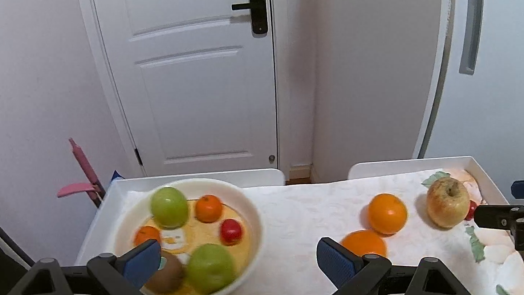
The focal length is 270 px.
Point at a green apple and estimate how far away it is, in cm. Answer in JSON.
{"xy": [211, 264], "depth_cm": 27.1}
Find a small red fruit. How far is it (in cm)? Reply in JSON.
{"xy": [231, 231], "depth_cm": 33.2}
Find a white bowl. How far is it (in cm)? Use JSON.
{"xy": [231, 195], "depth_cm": 38.5}
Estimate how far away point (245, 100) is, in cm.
124.3
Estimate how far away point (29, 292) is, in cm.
6.7
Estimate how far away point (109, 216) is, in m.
0.377
